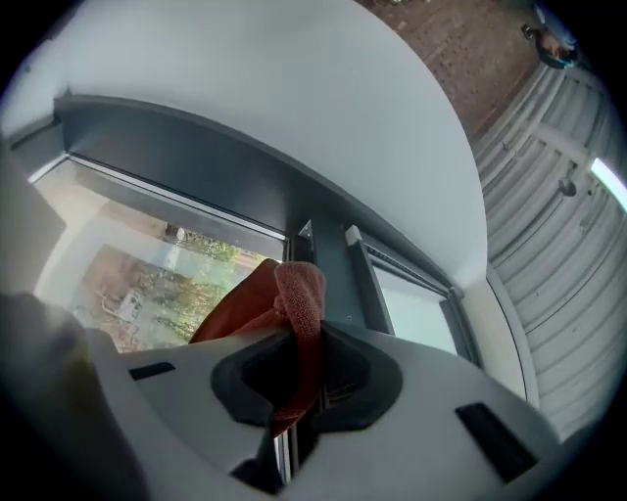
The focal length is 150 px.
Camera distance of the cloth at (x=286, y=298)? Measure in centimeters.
9.7 cm
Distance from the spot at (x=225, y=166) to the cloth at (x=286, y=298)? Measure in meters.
0.196 m
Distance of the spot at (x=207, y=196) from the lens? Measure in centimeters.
19.8 cm
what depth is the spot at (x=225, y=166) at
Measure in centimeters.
17.4 cm
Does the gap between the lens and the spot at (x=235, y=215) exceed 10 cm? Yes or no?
Yes
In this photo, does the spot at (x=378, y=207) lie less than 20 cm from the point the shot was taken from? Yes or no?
No
